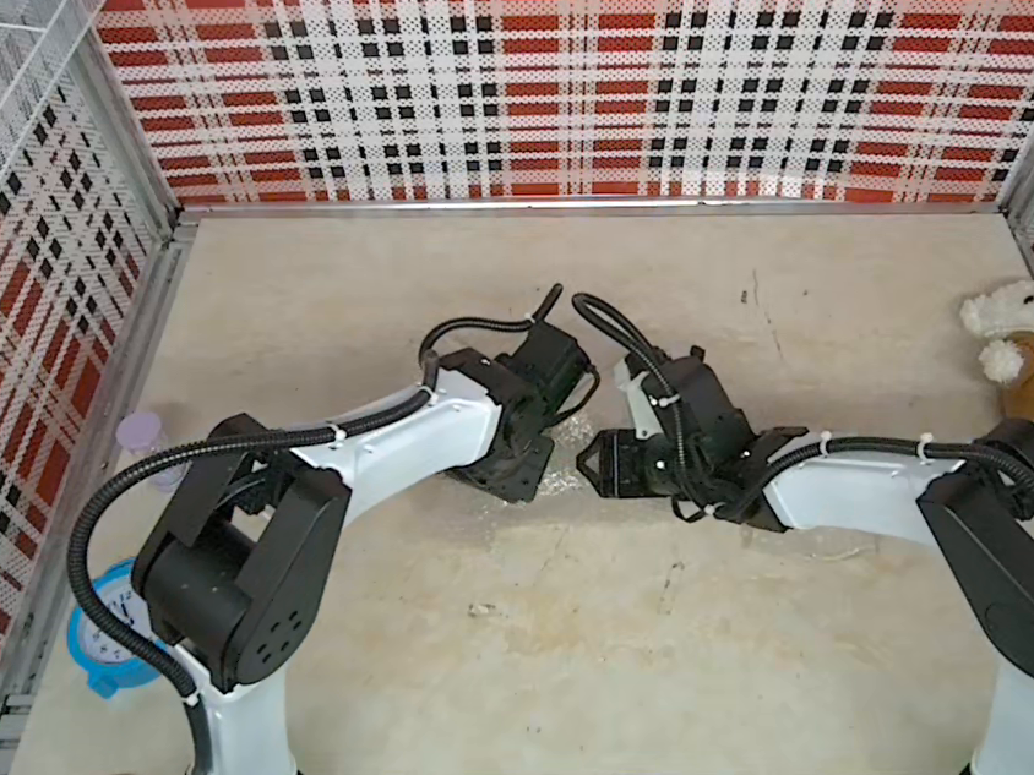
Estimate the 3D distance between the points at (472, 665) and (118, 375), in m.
0.591
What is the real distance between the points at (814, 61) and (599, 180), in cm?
33.0
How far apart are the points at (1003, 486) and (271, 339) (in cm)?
82.9
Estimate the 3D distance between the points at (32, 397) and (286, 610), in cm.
63.7
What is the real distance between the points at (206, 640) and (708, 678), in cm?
52.5
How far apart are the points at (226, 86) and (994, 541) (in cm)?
98.9
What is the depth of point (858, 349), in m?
1.082
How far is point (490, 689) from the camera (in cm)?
84.3
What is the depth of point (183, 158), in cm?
120.7
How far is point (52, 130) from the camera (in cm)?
101.7
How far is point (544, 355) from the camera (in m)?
0.767
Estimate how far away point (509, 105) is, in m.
1.169
